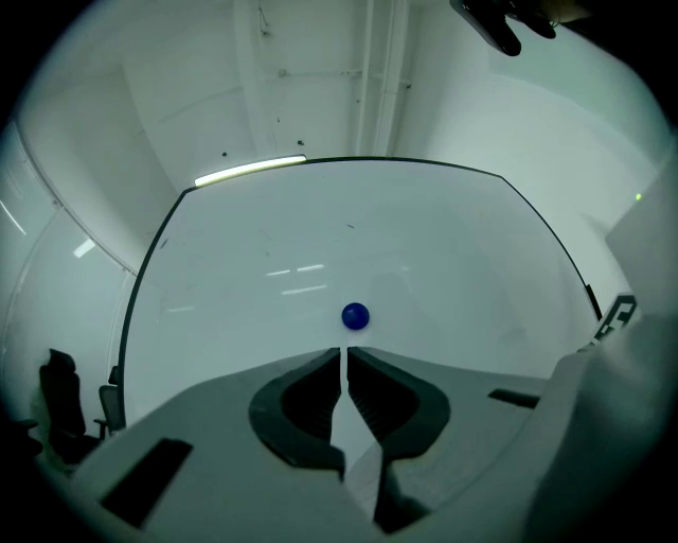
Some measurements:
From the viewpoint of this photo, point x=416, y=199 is 29 cm away.
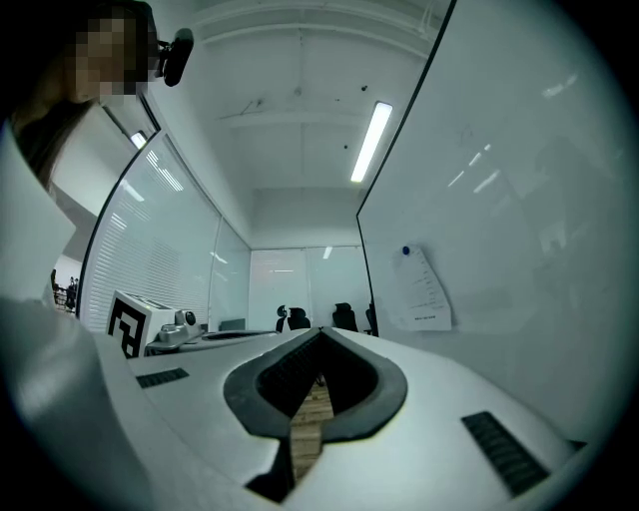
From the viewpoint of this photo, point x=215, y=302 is 156 cm away.
